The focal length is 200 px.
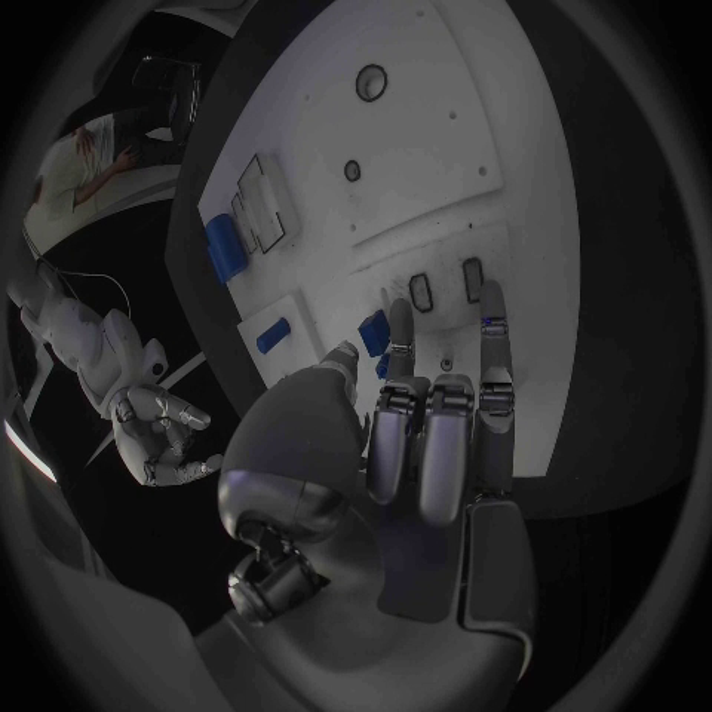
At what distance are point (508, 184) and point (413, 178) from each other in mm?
59

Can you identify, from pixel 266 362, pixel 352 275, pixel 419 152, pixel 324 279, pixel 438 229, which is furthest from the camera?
pixel 266 362

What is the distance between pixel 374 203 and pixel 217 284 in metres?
0.31

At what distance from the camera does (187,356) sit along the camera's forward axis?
3.770 feet

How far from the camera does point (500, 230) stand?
0.303ft

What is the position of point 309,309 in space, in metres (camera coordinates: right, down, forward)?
(-0.053, -0.041, 0.209)

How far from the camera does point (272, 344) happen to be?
0.20 m

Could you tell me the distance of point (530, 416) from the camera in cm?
13.9

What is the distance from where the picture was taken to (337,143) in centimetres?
11.2

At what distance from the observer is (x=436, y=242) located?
4.55 inches

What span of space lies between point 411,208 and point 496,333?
8.0 cm

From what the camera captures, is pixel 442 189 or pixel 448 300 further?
pixel 448 300

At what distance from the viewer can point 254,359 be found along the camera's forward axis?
11.61 inches

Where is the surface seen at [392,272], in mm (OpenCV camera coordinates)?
(24, -49, 140)

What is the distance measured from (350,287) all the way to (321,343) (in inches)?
3.04

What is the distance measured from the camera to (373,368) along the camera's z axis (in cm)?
20.5

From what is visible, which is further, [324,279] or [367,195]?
[324,279]

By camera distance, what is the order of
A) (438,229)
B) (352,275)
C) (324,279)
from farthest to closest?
(324,279), (352,275), (438,229)

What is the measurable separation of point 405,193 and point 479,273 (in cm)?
6.2

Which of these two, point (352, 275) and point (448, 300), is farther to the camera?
point (352, 275)

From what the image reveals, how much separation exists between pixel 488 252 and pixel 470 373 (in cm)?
8.1

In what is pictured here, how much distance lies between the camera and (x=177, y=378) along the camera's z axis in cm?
105.5

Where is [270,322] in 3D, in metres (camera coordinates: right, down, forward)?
(-0.106, -0.033, 0.230)
